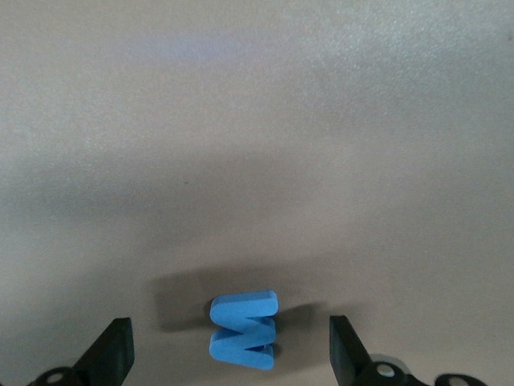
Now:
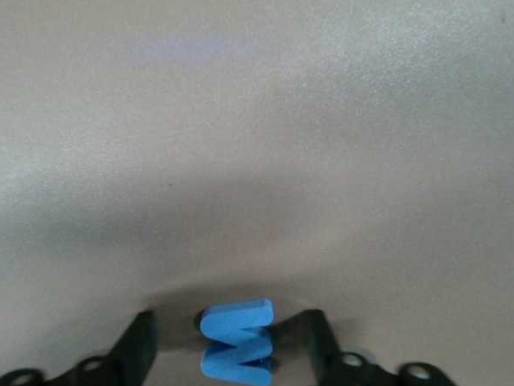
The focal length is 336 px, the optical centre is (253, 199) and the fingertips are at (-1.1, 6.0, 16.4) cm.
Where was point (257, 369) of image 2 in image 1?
[260, 354]
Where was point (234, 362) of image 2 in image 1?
[240, 347]
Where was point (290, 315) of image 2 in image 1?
[293, 305]
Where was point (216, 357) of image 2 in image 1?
[223, 342]
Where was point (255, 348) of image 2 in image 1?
[260, 335]
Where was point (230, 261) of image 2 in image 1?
[232, 244]
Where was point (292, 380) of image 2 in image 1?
[292, 364]
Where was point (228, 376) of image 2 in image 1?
[233, 359]
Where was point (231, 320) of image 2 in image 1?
[238, 310]
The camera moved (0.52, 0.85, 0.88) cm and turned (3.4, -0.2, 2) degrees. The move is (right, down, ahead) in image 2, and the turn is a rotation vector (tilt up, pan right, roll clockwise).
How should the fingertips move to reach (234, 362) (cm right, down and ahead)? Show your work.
Match in image 1: (240, 347)
Lens distortion: small
Without the rotation = (240, 347) rotated by (-3.4, 0.2, -2) degrees = (246, 372)
Disparity in x = 246 - 234 = 12 px
Pixels from centre = 246 - 253 = -7 px
Depth = (focal length × move right - pixels from centre × move ahead) / disparity = (336 × 0.52 - (-7) × 0.88) / 12 = (174.72 - (-6.16)) / 12 = 180.88 / 12 = 15.1 cm
Right of the camera = (x - centre x) × depth / focal length = (234 - 253) × 15.1 / 336 = -0.9 cm
Down from the camera = (y - centre y) × depth / focal length = (362 - 199) × 15.1 / 336 = 7.3 cm
From the fingertips = (right, down, depth) - fingertips = (-0.9, 7.3, 15.1) - (-1.1, 6.0, 16.4) = (0.2, 1.3, -1.3) cm
Between the fingers? maybe
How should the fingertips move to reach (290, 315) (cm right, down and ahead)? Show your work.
Match in image 1: (293, 305)
Lens distortion: small
Without the rotation = (293, 305) rotated by (-3.4, 0.2, -2) degrees = (299, 326)
Disparity in y = 326 - 315 = 11 px
Pixels from centre = 326 - 199 = 127 px
Depth = (focal length × move down - pixels from centre × move ahead) / disparity = (336 × 0.85 - 127 × 0.88) / 11 = (285.6 - 111.76) / 11 = 173.84 / 11 = 15.8 cm
Right of the camera = (x - centre x) × depth / focal length = (290 - 253) × 15.8 / 336 = 1.7 cm
Down from the camera = (y - centre y) × depth / focal length = (315 - 199) × 15.8 / 336 = 5.5 cm
From the fingertips = (right, down, depth) - fingertips = (1.7, 5.5, 15.8) - (-1.1, 6.0, 16.4) = (2.8, -0.5, -0.6) cm
Between the fingers? maybe
